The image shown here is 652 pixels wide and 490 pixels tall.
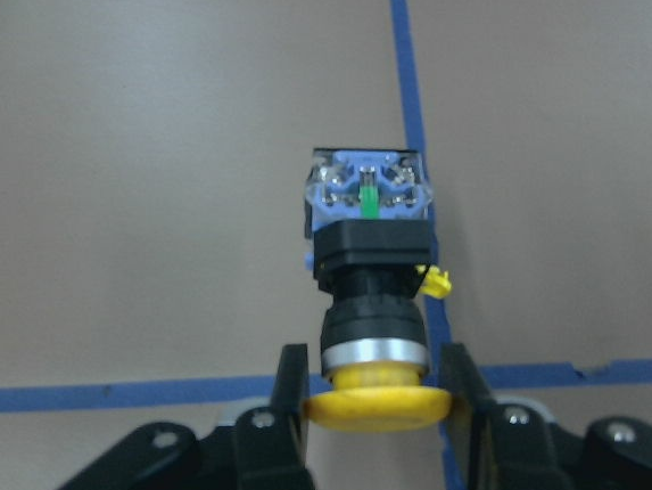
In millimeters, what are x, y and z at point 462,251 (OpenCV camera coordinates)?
(66, 3, 256)

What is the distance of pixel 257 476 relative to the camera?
8.8cm

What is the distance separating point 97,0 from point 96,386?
23.4 cm

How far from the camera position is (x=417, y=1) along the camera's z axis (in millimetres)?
327

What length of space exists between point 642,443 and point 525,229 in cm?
17.4

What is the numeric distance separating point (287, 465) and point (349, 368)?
0.046m

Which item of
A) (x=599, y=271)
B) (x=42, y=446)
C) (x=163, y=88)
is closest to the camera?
(x=42, y=446)

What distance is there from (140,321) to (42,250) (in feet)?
0.209

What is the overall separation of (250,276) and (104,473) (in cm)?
16.2

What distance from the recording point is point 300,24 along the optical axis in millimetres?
319

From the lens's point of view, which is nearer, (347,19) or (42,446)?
(42,446)

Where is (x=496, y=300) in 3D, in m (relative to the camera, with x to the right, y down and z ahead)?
(0.080, 0.026, 0.246)

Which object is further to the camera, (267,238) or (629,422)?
(267,238)

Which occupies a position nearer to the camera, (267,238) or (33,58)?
(267,238)

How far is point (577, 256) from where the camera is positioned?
0.254m

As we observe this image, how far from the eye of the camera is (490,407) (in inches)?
4.36

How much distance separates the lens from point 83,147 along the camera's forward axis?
281 millimetres

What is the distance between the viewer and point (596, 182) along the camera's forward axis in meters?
0.272

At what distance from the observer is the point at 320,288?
6.32 inches

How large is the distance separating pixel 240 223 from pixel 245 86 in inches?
3.37

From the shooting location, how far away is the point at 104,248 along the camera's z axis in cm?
25.8

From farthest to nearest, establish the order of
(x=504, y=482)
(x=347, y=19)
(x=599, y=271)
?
(x=347, y=19) → (x=599, y=271) → (x=504, y=482)

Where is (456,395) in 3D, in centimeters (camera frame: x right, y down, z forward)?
(3.2, 3.7, 13.0)
